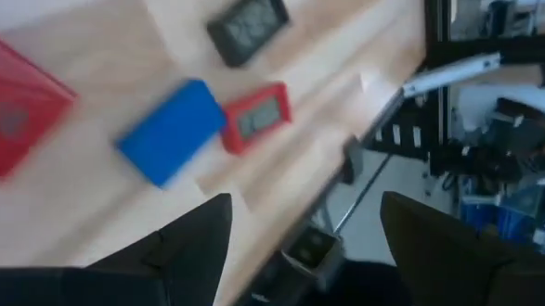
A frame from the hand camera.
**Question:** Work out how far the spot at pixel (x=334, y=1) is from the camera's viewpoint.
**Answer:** about 29.9 centimetres

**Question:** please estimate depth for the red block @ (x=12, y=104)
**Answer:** about 12.0 centimetres

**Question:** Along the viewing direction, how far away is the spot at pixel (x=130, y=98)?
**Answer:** about 17.2 centimetres

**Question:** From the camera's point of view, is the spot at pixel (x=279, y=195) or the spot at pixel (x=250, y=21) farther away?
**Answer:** the spot at pixel (x=279, y=195)

